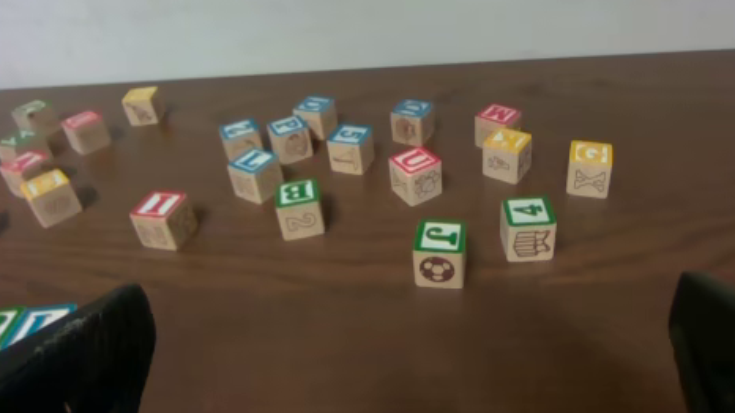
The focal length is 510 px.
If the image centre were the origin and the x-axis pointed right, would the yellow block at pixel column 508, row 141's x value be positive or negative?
Positive.

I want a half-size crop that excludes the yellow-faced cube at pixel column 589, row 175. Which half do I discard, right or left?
Right.

